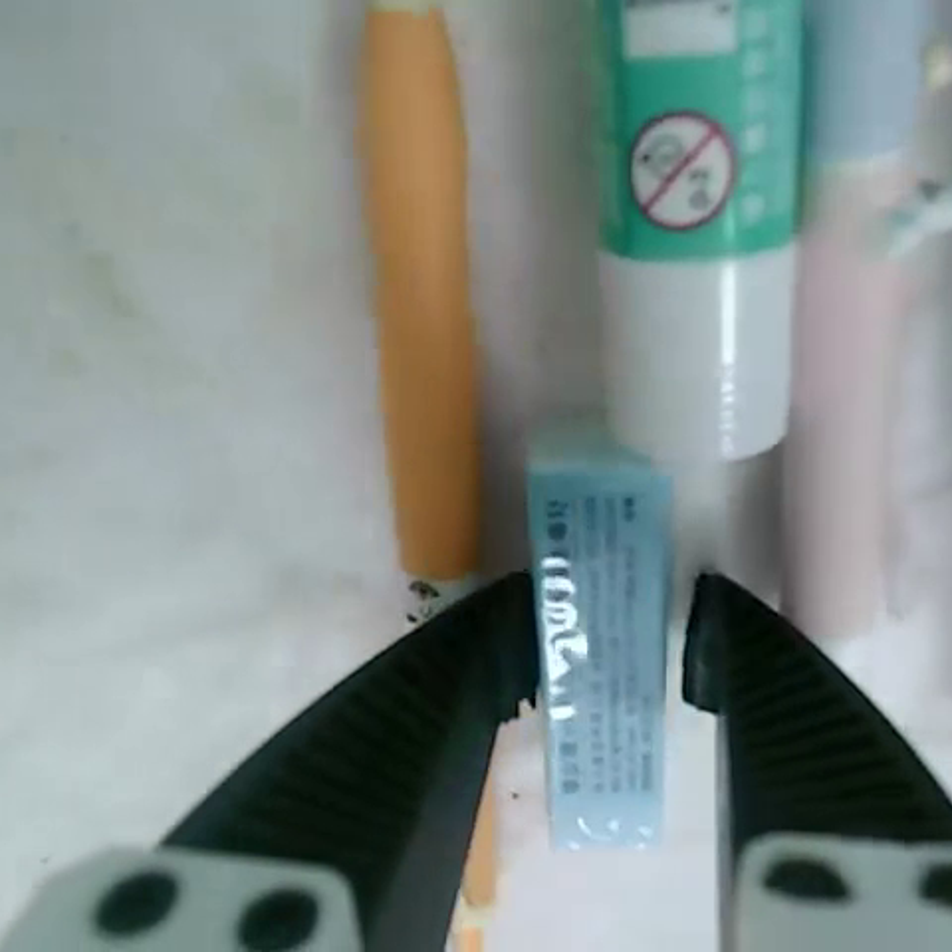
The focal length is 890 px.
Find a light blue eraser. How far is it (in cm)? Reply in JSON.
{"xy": [599, 762], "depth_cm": 15.0}
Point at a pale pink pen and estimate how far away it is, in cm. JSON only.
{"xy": [843, 439], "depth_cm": 13.3}
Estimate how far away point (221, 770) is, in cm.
16.9
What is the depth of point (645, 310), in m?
0.115
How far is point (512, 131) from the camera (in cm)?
12.4
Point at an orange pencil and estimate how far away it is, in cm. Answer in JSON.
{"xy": [419, 298], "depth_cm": 12.5}
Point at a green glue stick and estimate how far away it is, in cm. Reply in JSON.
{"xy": [699, 199], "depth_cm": 10.7}
